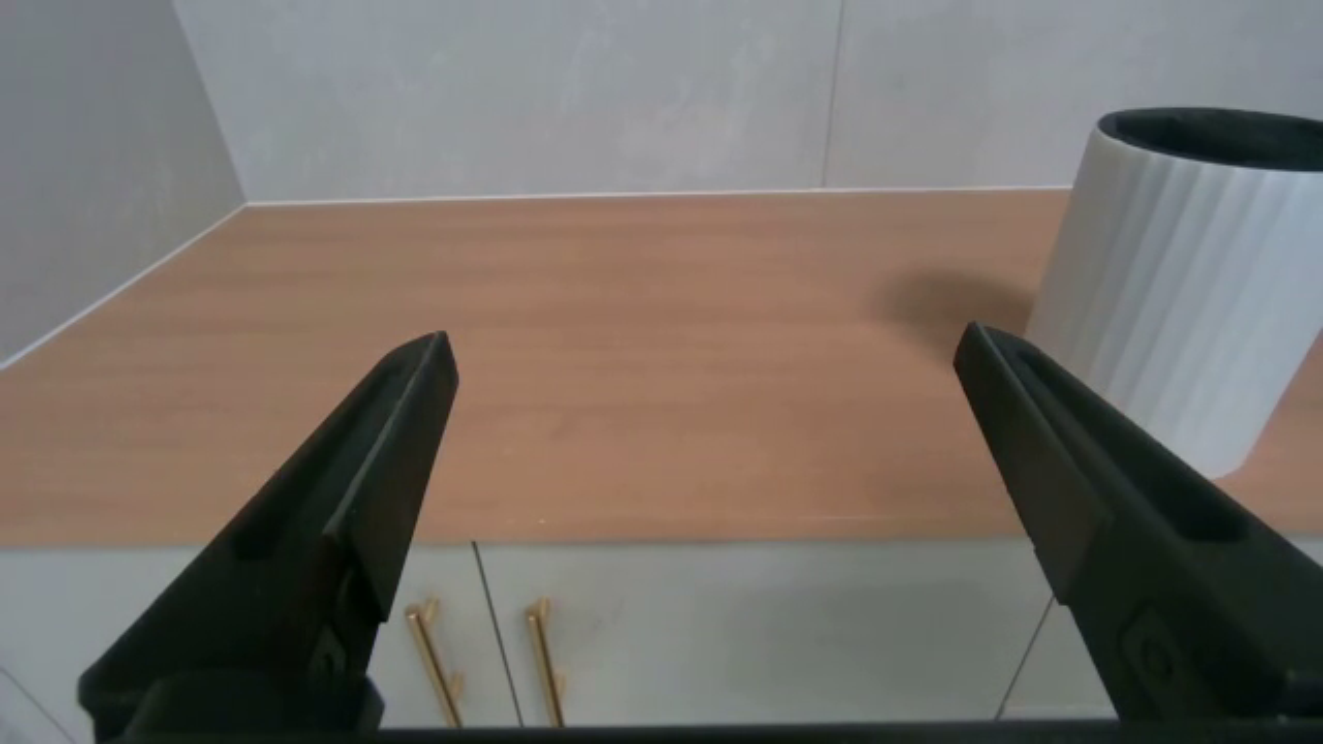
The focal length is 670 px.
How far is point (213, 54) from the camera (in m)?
0.754
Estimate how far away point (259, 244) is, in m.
0.735
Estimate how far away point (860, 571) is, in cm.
40.8
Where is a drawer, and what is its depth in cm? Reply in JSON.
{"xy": [770, 631], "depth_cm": 44.6}
